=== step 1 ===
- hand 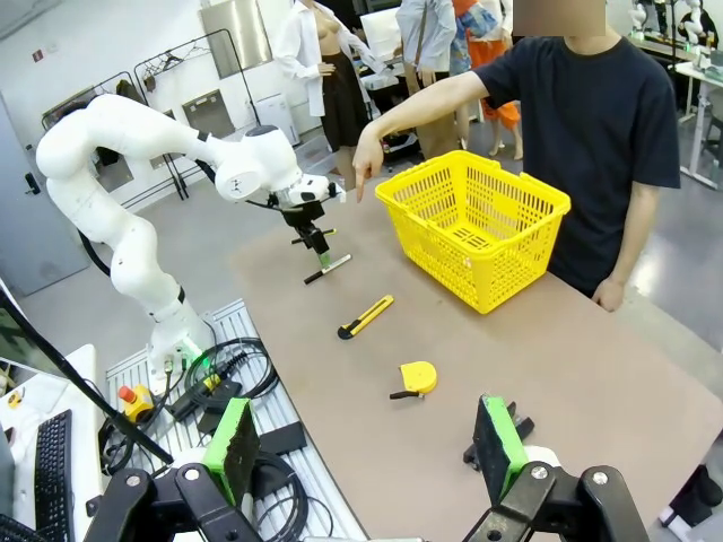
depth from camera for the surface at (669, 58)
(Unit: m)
2.572
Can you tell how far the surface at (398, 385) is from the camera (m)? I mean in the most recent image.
0.740
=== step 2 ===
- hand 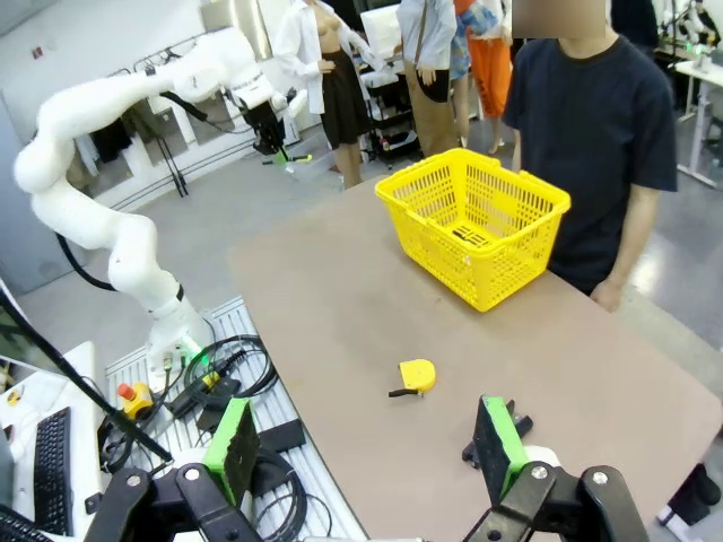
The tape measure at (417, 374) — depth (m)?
0.719
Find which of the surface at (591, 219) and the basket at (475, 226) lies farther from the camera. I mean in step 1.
basket at (475, 226)
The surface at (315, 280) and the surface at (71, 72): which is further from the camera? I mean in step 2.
surface at (71, 72)
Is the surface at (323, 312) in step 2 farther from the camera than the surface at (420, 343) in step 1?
Yes.
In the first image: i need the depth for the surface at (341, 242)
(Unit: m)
1.145
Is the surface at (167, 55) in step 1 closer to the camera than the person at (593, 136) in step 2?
No.
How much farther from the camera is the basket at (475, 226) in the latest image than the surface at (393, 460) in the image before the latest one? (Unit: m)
0.417
